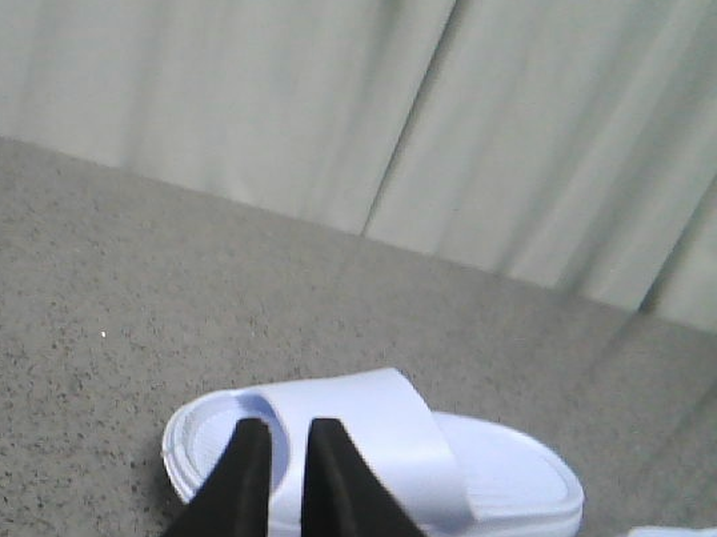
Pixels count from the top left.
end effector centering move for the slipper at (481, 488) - Right 4.0 inches and down 5.8 inches
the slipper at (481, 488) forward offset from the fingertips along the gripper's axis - 7.1 inches
